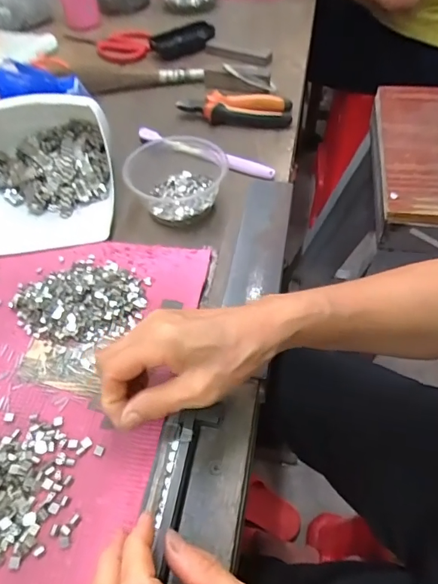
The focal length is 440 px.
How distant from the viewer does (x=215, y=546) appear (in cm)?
29.0

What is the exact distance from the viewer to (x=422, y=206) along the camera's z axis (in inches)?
20.75

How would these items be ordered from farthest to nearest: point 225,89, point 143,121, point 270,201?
1. point 225,89
2. point 143,121
3. point 270,201

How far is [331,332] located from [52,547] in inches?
9.18

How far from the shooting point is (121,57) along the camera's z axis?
735 millimetres

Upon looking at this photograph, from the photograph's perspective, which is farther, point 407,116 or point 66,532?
point 407,116

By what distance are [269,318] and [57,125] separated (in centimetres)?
39.0

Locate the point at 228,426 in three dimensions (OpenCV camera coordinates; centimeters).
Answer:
(0.7, 10.3, 33.9)

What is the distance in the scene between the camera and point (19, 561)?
28.0 centimetres

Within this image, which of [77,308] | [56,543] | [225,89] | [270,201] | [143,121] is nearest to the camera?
[56,543]

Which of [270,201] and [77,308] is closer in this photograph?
[77,308]

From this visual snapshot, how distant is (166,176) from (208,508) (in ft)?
1.146

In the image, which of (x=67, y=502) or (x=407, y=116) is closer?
(x=67, y=502)

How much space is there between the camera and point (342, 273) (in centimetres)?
110.8

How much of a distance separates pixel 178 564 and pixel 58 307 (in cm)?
23.1

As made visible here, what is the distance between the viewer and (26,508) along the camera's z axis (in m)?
0.297

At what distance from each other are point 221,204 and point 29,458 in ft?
1.031

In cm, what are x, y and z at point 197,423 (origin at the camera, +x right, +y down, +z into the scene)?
(-1.5, 9.4, 31.5)

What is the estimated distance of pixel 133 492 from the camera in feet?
0.998

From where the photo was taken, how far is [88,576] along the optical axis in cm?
27.5

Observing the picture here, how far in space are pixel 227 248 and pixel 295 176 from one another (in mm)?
1130

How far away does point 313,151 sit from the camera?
1639mm

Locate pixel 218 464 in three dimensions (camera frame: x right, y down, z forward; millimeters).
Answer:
(-1, 127, 324)
